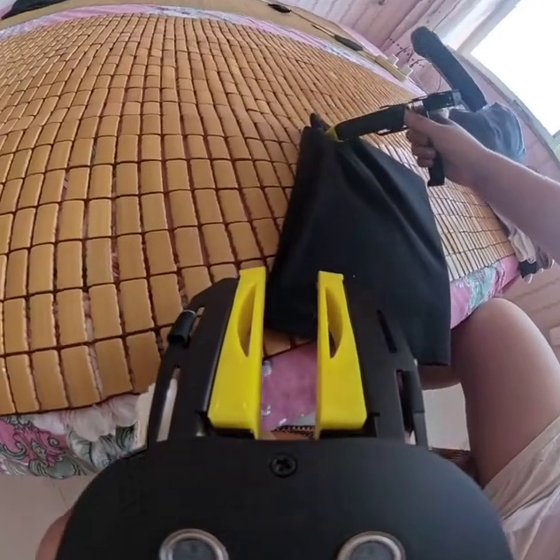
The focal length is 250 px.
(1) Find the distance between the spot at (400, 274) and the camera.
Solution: 27.2 centimeters
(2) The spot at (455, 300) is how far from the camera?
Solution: 33.0 centimeters
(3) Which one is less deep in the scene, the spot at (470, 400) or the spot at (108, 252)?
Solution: the spot at (108, 252)
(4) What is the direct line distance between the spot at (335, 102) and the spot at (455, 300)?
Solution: 45.5 centimeters
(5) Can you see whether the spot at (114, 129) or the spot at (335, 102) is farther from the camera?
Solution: the spot at (335, 102)
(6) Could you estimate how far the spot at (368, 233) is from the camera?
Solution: 27.2 centimeters
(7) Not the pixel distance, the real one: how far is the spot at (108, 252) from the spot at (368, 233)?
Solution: 26.1 centimeters
